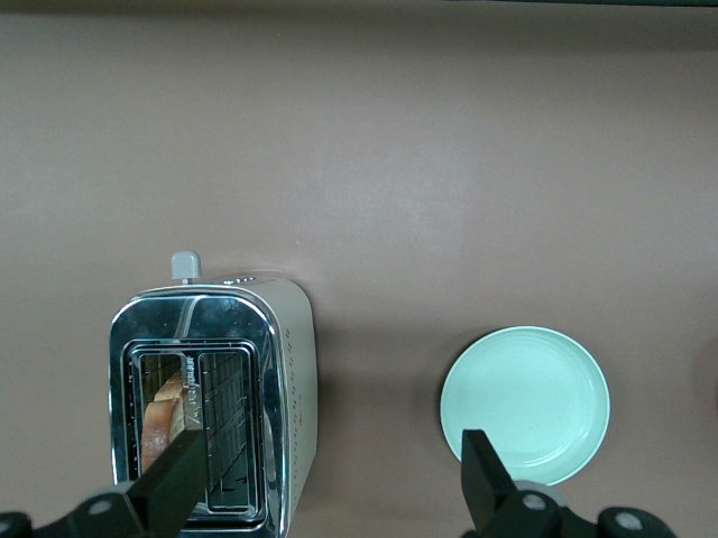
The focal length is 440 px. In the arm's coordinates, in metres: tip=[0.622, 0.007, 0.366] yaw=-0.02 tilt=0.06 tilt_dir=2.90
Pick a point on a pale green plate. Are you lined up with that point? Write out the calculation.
Pale green plate: at (527, 386)
Spot straight below the gripper: (372, 301)
Offset right in the image ≈ 0.188 m
Offset up in the image ≈ -0.105 m
Image right, in the arm's axes = (cos(yaw), sin(yaw)) = (cos(-0.02), sin(-0.02)) = (1.000, -0.020)
Image up, in the arm's axes = (-sin(yaw), cos(yaw)) = (0.020, 1.000)
Move = offset right * image right + offset up * image up = 0.188 * (1.000, -0.020) + (-0.105) * (0.020, 1.000) = (0.186, -0.109) m
Goal = tip + move = (0.622, 0.007) + (0.186, -0.109) = (0.808, -0.102) m
Distance to move = sqrt(0.186^2 + (-0.109)^2) = 0.216 m
Lined up (within 0.02 m)? 0.216 >= 0.02, so no
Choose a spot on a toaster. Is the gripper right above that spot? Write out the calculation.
Toaster: at (236, 333)
Spot straight below the gripper: (372, 301)
Offset right in the image ≈ -0.106 m
Offset up in the image ≈ 0.000 m
Image right, in the arm's axes = (cos(yaw), sin(yaw)) = (cos(-0.02), sin(-0.02)) = (1.000, -0.020)
Image up, in the arm's axes = (-sin(yaw), cos(yaw)) = (0.020, 1.000)
Move = offset right * image right + offset up * image up = -0.106 * (1.000, -0.020) + 0.000 * (0.020, 1.000) = (-0.106, 0.002) m
Goal = tip + move = (0.622, 0.007) + (-0.106, 0.002) = (0.516, 0.009) m
Distance to move = sqrt((-0.106)^2 + 0.002^2) = 0.106 m
Lined up (within 0.02 m)? 0.106 >= 0.02, so no
